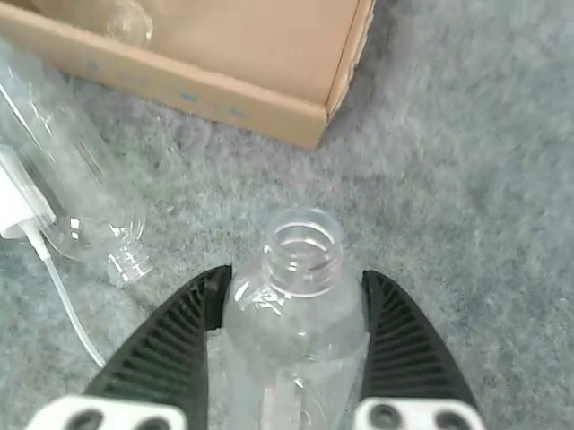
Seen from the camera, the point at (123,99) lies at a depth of 22 centimeters.
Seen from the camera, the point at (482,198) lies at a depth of 22 centimeters.
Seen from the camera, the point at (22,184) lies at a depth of 20 centimeters.
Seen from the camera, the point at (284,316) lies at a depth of 12 centimeters.
